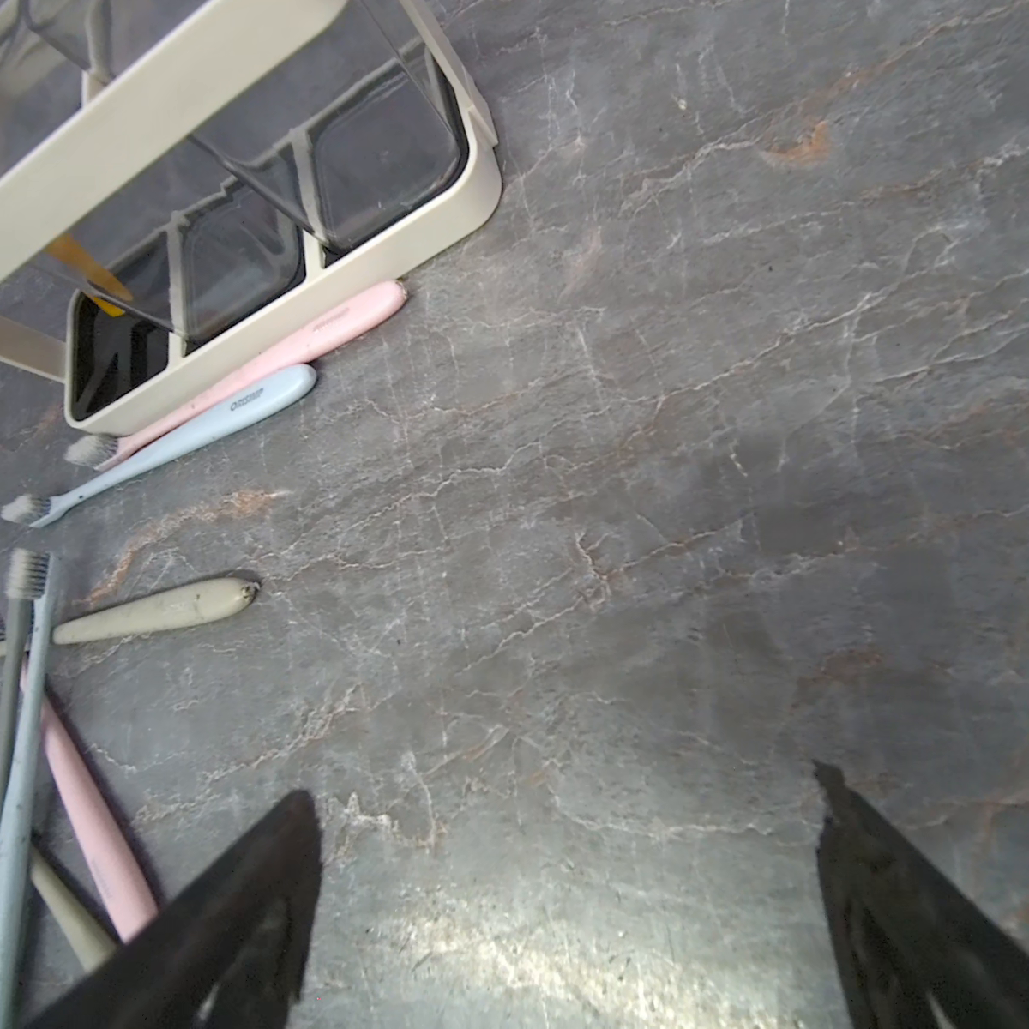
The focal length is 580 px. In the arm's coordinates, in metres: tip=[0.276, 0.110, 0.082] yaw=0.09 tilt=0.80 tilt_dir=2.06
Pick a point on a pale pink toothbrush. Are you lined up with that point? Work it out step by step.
Pale pink toothbrush: at (306, 333)
Where the gripper would land if lowered straight down: (665, 765)
Offset right in the picture ≈ -0.142 m
Offset up in the picture ≈ 0.147 m
Picture right, in the arm's axes = (cos(yaw), sin(yaw)) = (cos(0.09), sin(0.09)) = (0.996, 0.090)
Picture up, in the arm's axes = (-sin(yaw), cos(yaw)) = (-0.090, 0.996)
Move = offset right × picture right + offset up × picture up = -0.142 × (0.996, 0.090) + 0.147 × (-0.090, 0.996) = (-0.155, 0.134) m
Goal = tip + move = (0.276, 0.110) + (-0.155, 0.134) = (0.121, 0.244) m
Length of the move = √((-0.155)² + 0.134²) = 0.205 m
Lined up (within 0.02 m)? 0.205 ≥ 0.02, so no
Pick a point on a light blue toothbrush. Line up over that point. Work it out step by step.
Light blue toothbrush: at (183, 442)
Where the gripper would land if lowered straight down: (665, 765)
Offset right in the picture ≈ -0.209 m
Offset up in the picture ≈ 0.111 m
Picture right, in the arm's axes = (cos(yaw), sin(yaw)) = (cos(0.09), sin(0.09)) = (0.996, 0.090)
Picture up, in the arm's axes = (-sin(yaw), cos(yaw)) = (-0.090, 0.996)
Move = offset right × picture right + offset up × picture up = -0.209 × (0.996, 0.090) + 0.111 × (-0.090, 0.996) = (-0.218, 0.092) m
Goal = tip + move = (0.276, 0.110) + (-0.218, 0.092) = (0.058, 0.202) m
Length of the move = √((-0.218)² + 0.092²) = 0.237 m
Already lined up (within 0.02 m)? 0.237 ≥ 0.02, so no
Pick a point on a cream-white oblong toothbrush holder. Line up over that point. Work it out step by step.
Cream-white oblong toothbrush holder: at (398, 253)
Where the gripper would land if lowered straight down: (665, 765)
Offset right in the picture ≈ -0.095 m
Offset up in the picture ≈ 0.168 m
Picture right, in the arm's axes = (cos(yaw), sin(yaw)) = (cos(0.09), sin(0.09)) = (0.996, 0.090)
Picture up, in the arm's axes = (-sin(yaw), cos(yaw)) = (-0.090, 0.996)
Move = offset right × picture right + offset up × picture up = -0.095 × (0.996, 0.090) + 0.168 × (-0.090, 0.996) = (-0.110, 0.159) m
Goal = tip + move = (0.276, 0.110) + (-0.110, 0.159) = (0.166, 0.269) m
Length of the move = √((-0.110)² + 0.159²) = 0.193 m
Already lined up (within 0.02 m)? 0.193 ≥ 0.02, so no
